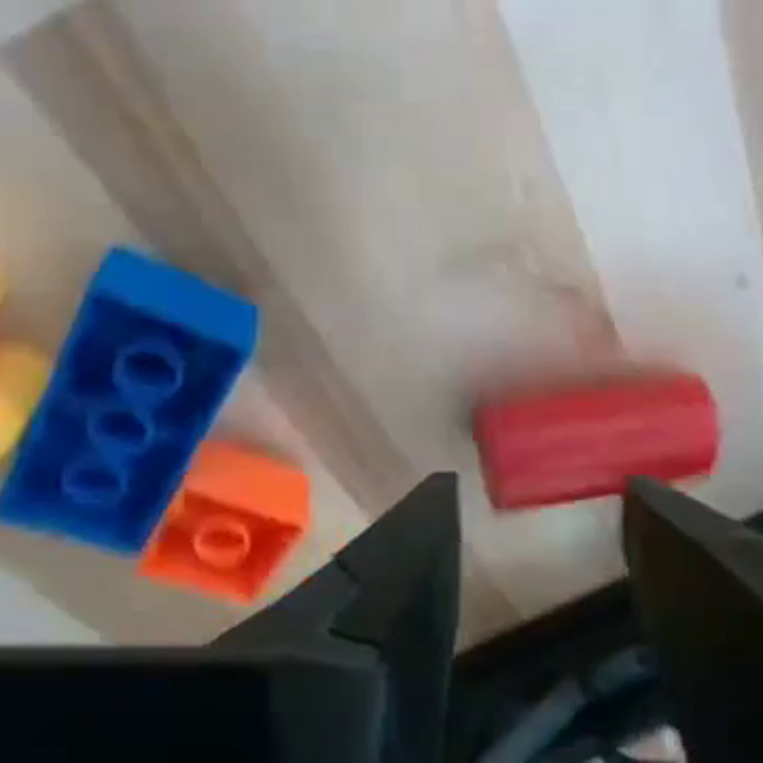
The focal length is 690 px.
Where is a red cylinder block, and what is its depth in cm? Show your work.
Location: (569, 441)
Endpoints: (482, 460), (718, 418)
Size in pixels = √((718 − 482)² + (460 − 418)²) = 240 px
True size ≈ 6.4 cm
Depth = focal length × true size ÷ size in pixels = 690 × 6.4 ÷ 240 = 18.4 cm
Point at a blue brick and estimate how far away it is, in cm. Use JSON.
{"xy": [160, 346], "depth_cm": 13.4}
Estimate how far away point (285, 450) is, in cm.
18.4
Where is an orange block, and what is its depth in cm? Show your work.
Location: (234, 522)
Endpoints: (199, 590), (268, 459)
Size in pixels = √((268 − 199)² + (590 − 459)²) = 148 px
True size ≈ 3.7 cm
Depth = focal length × true size ÷ size in pixels = 690 × 3.7 ÷ 148 = 17.2 cm
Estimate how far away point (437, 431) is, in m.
0.191
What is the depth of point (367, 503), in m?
0.201
